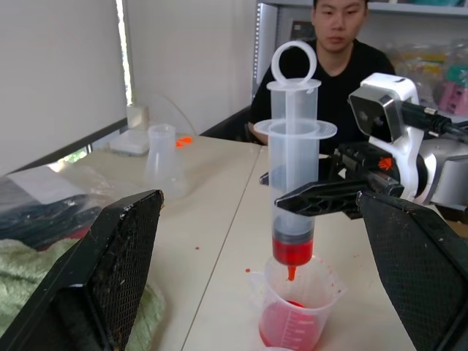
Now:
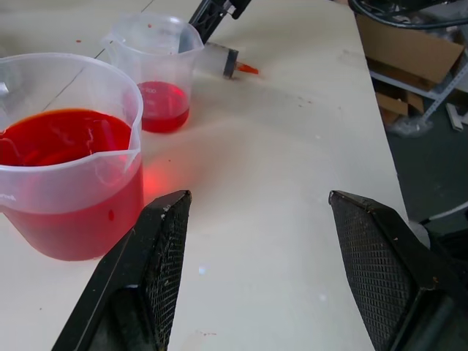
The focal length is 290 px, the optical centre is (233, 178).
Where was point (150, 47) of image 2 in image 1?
[280, 272]
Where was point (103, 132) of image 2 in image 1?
out of view
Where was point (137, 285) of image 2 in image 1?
on the gripper
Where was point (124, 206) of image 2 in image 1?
out of view
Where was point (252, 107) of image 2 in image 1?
[369, 308]
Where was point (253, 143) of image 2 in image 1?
out of view
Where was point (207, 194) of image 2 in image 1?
out of view
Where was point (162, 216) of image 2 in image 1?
on the gripper
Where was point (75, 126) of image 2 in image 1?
out of view
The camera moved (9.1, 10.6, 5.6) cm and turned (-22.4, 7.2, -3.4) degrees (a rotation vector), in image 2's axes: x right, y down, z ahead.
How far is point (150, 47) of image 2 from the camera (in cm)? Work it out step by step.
Match in image 1: (280, 272)
Lens distortion: small
Corrected for the turn = (280, 272) rotated by (22.4, -7.2, 3.4) degrees = (239, 156)
Disparity in y = 156 - 47 = 109 px
Pixels from centre = 156 - 178 = -22 px
Depth = (focal length × move down - pixels from centre × move ahead) / disparity = (290 × 10.6 - (-22) × 5.6) / 109 = (3074 - (-123.2)) / 109 = 3197.2 / 109 = 29.3 cm
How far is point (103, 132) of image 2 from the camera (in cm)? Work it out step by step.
Match in image 1: out of view, so can't triangulate
Depth ≈ 20.7 cm
